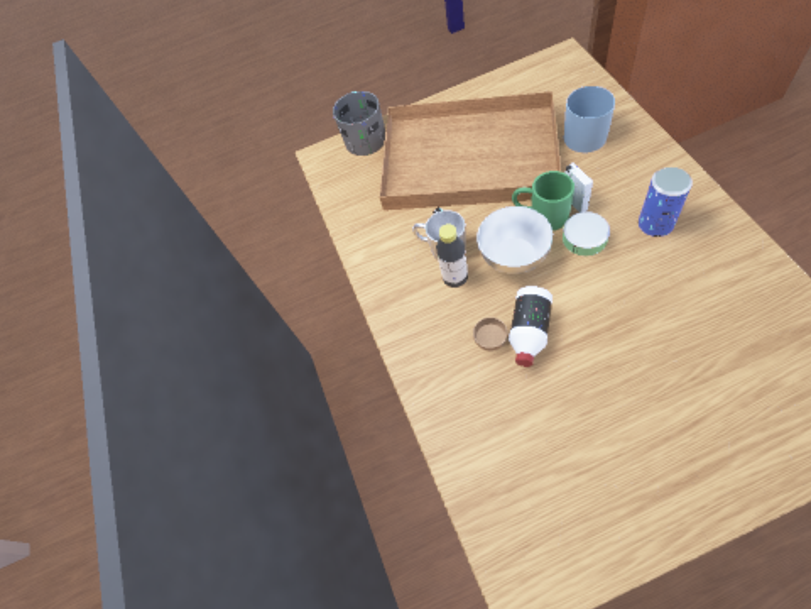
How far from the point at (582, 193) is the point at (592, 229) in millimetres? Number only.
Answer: 75
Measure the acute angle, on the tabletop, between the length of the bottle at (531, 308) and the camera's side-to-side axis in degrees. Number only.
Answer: 76
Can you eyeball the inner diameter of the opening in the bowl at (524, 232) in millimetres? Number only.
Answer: 134
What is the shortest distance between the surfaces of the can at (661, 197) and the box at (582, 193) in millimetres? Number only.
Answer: 98
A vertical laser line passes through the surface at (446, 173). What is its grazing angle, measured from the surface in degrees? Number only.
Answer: 90
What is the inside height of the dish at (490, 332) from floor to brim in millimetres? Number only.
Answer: 19
